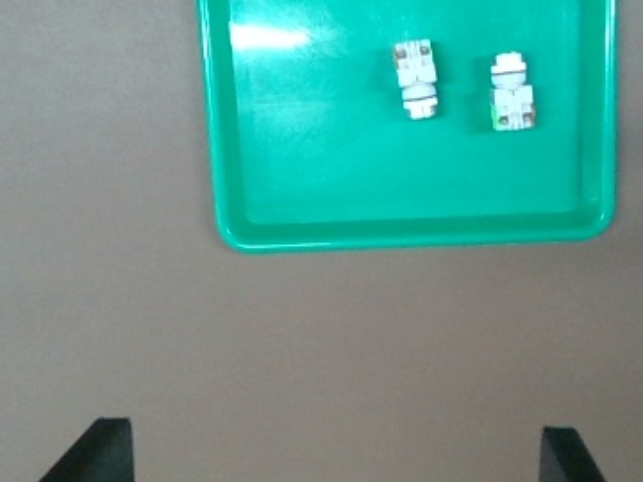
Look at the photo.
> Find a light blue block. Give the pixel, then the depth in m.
Can't see any light blue block
